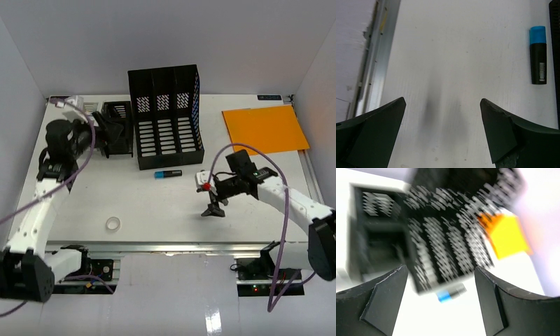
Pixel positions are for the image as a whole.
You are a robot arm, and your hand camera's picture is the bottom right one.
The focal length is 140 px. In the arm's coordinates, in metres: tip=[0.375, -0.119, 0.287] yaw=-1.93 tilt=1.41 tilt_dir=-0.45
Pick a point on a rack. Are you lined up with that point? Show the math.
Rack: at (451, 238)
Where the gripper would land if lowered vertically: (391, 302)
Error right in the image ≈ 0.176 m
Error up in the image ≈ 0.253 m
Image right, in the arm's axes = (cos(yaw), sin(yaw)) = (cos(-1.93), sin(-1.93)) = (-0.352, -0.936)
Image up, in the arm's axes = (-sin(yaw), cos(yaw)) = (0.936, -0.352)
Move = error right · image right + error up · image up = 0.176 · (-0.352, -0.936) + 0.253 · (0.936, -0.352) = (0.175, -0.254) m
Goal = tip + move = (0.375, -0.119) + (0.175, -0.254) = (0.550, -0.373) m
Length of the move = √(0.175² + (-0.254)²) = 0.308 m
Lined up (within 0.02 m)? 0.308 ≥ 0.02, so no
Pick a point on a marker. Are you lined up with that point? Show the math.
Marker: at (451, 294)
Where the gripper would land if lowered vertically: (391, 302)
Error right in the image ≈ 0.182 m
Error up in the image ≈ 0.042 m
Image right, in the arm's axes = (cos(yaw), sin(yaw)) = (cos(-1.93), sin(-1.93)) = (-0.352, -0.936)
Image up, in the arm's axes = (-sin(yaw), cos(yaw)) = (0.936, -0.352)
Move = error right · image right + error up · image up = 0.182 · (-0.352, -0.936) + 0.042 · (0.936, -0.352) = (-0.025, -0.185) m
Goal = tip + move = (0.375, -0.119) + (-0.025, -0.185) = (0.350, -0.304) m
Length of the move = √((-0.025)² + (-0.185)²) = 0.187 m
Lined up (within 0.02 m)? 0.187 ≥ 0.02, so no
